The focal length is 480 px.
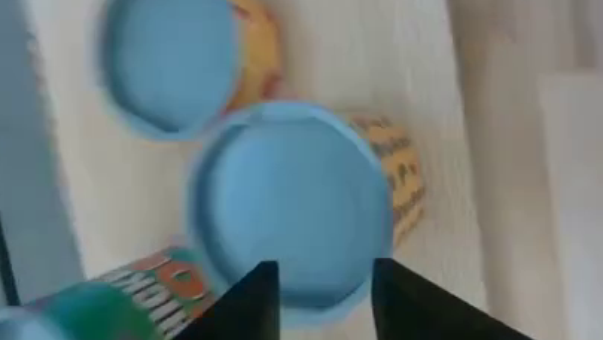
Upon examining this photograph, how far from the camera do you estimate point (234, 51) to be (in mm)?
163

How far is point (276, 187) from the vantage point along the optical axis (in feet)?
0.47

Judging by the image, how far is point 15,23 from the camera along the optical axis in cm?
139.7

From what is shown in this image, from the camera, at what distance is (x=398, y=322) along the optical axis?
0.279ft

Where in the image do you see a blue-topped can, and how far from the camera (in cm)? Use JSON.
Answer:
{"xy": [289, 208], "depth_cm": 14.4}

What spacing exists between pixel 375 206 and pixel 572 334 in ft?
0.42

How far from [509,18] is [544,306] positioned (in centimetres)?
12.0

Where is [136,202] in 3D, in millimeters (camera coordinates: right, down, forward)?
(-79, 15, 226)

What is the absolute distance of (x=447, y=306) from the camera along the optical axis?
0.262 ft

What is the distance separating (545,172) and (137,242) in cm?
18.3

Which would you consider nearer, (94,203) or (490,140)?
(490,140)

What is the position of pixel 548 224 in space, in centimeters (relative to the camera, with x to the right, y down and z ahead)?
(10.1, 2.3, 20.1)

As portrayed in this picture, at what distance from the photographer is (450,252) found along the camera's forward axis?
0.570ft

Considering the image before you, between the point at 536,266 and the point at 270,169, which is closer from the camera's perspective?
the point at 270,169

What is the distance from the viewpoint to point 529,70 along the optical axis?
0.20m

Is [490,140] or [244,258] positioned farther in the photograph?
[490,140]

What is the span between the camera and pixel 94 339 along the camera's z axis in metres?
0.15

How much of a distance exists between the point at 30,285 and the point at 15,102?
591mm
